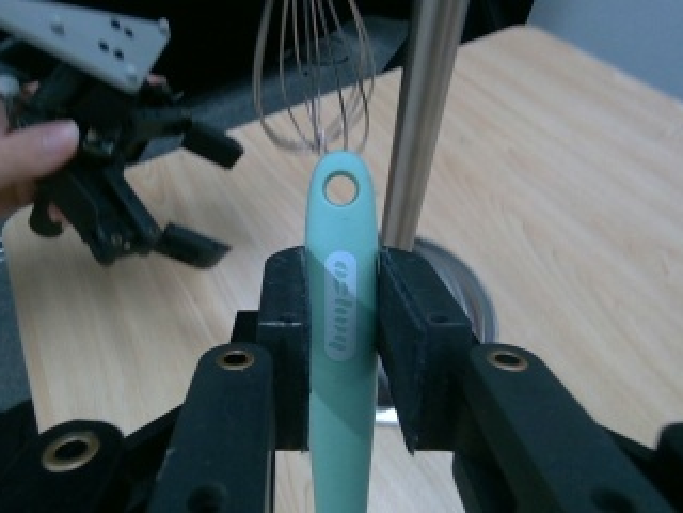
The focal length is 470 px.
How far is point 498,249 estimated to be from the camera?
35.3 cm

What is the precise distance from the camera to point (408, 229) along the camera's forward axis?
236mm

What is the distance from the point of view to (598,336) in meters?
0.31

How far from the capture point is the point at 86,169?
237 mm

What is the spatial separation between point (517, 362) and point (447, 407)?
15mm

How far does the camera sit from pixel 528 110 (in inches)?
18.08

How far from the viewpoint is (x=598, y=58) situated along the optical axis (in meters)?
1.46

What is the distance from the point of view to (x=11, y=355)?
98.2cm

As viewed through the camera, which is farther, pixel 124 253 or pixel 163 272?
pixel 163 272

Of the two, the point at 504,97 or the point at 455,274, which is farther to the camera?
the point at 504,97

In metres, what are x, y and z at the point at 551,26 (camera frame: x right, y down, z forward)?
(0.674, -0.740, 1.547)

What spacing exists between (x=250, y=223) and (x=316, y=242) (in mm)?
277

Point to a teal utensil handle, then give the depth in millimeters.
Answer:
[342, 321], 101 millimeters

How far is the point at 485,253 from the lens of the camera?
0.35 m

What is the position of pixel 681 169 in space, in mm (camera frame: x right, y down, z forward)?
(281, -72, 407)

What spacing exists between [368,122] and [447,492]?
0.30m

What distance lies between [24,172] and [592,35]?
1649 millimetres

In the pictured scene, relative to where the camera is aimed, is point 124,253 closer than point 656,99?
Yes
